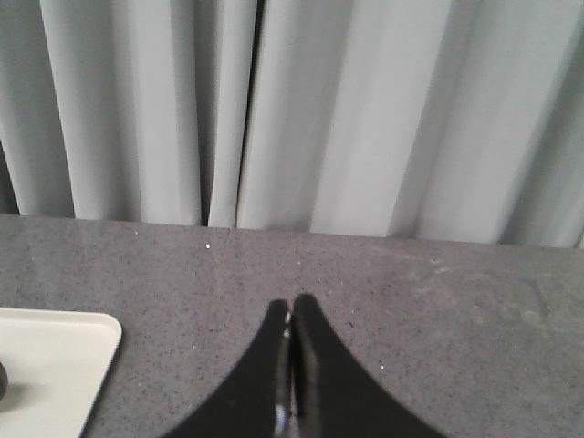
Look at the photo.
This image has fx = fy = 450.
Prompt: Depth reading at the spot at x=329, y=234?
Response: ~691 millimeters

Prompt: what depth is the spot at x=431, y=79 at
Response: ~572 millimeters

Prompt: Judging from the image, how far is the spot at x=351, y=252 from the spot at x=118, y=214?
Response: ~365 millimeters

